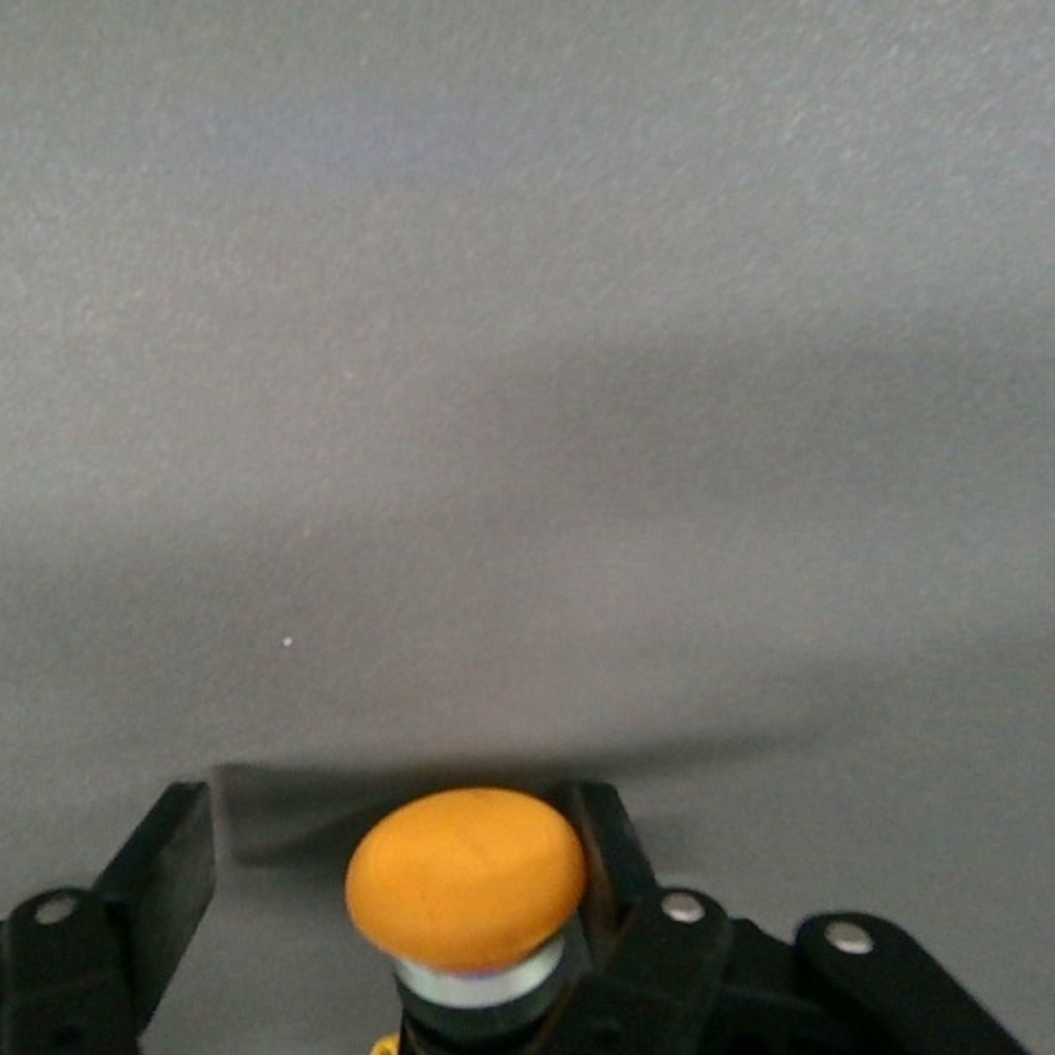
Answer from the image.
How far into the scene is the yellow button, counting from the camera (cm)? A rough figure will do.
13 centimetres
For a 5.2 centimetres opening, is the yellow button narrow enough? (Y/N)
Y
